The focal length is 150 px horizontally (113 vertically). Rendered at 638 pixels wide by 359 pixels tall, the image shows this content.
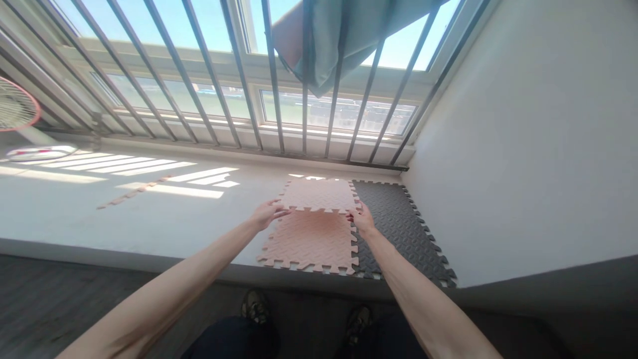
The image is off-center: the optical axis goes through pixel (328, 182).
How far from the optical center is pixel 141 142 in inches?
34.83

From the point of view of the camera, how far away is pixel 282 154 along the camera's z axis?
2.897 feet

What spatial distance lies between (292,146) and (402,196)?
66.1 cm

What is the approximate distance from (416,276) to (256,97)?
1.074m

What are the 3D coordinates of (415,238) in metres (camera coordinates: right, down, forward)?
(0.320, 0.275, 0.568)

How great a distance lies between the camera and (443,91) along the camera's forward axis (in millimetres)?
656

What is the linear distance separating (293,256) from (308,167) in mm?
643

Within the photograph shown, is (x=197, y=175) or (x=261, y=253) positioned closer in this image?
(x=261, y=253)

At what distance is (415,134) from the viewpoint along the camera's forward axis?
82.0 cm

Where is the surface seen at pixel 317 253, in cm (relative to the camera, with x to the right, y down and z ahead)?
(-3.6, 29.2, 48.0)

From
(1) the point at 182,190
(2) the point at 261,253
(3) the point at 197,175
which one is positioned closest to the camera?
(2) the point at 261,253

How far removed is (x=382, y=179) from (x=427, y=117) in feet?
1.485

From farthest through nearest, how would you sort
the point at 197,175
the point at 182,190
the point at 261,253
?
1. the point at 197,175
2. the point at 182,190
3. the point at 261,253

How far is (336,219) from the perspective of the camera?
2.031 feet

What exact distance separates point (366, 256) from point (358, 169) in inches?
25.98

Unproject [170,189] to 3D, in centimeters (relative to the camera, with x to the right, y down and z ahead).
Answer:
(-71.0, 4.5, 68.9)

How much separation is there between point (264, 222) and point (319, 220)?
0.257 metres

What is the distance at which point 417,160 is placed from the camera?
31.00 inches

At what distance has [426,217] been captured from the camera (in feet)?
2.136

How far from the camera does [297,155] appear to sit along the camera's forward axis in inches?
34.24

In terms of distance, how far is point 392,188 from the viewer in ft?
2.743
